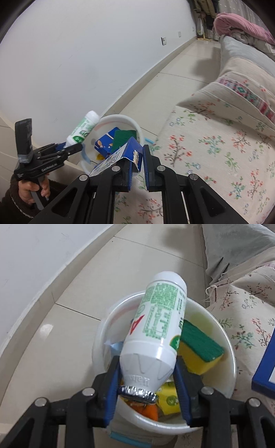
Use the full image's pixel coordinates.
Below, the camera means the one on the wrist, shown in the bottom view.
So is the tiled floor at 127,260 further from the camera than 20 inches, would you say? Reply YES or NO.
YES
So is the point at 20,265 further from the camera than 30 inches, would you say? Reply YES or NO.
NO
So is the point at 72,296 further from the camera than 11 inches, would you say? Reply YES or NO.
YES
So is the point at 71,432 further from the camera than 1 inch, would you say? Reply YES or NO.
YES
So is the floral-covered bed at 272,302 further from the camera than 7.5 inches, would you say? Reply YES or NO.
YES
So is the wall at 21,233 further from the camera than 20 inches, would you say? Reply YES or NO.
NO
